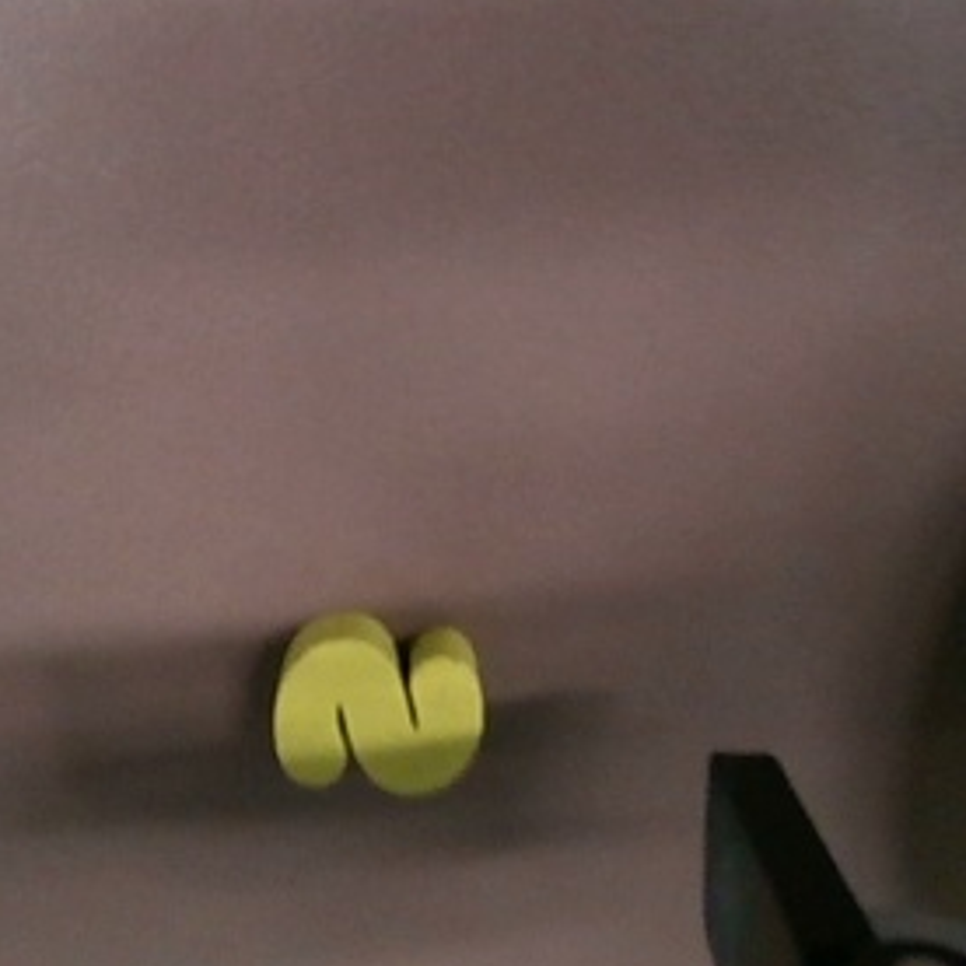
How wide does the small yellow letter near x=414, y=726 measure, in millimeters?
24 millimeters
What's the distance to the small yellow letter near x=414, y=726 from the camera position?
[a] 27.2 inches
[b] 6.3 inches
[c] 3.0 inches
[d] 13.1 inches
b
